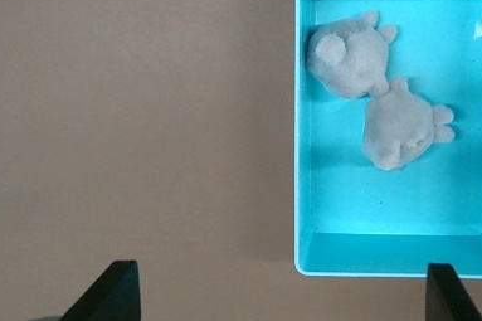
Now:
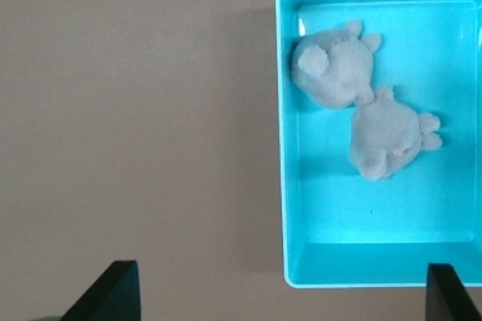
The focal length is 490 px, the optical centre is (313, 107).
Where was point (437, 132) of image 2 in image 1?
[450, 125]
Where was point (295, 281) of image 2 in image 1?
[305, 269]
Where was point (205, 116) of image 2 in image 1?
[219, 103]
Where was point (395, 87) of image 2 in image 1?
[410, 78]
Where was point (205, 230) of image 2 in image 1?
[215, 217]
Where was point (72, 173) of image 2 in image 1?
[84, 155]
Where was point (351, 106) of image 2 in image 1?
[366, 96]
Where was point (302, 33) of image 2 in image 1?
[319, 22]
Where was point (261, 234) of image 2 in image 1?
[270, 222]
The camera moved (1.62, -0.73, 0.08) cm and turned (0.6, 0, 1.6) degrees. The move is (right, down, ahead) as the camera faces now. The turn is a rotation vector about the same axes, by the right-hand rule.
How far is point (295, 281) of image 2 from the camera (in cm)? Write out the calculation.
Match in image 1: (305, 269)
Lens distortion: small
Corrected for the turn = (305, 269) rotated by (-0.6, 0, -1.6) degrees = (310, 275)
Disparity in x = 310 - 295 = 15 px
Pixels from centre = 310 - 313 = -3 px
Depth = (focal length * move right - pixels from centre * move ahead) / disparity = (490 * 1.62 - (-3) * 0.08) / 15 = (793.8 - (-0.24)) / 15 = 794.04 / 15 = 52.9 cm
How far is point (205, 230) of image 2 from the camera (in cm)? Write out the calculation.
Match in image 1: (215, 217)
Lens distortion: small
Corrected for the turn = (215, 217) rotated by (-0.6, 0, -1.6) degrees = (218, 225)
Disparity in x = 218 - 205 = 13 px
Pixels from centre = 218 - 313 = -95 px
Depth = (focal length * move right - pixels from centre * move ahead) / disparity = (490 * 1.62 - (-95) * 0.08) / 13 = (793.8 - (-7.6)) / 13 = 801.4 / 13 = 61.6 cm
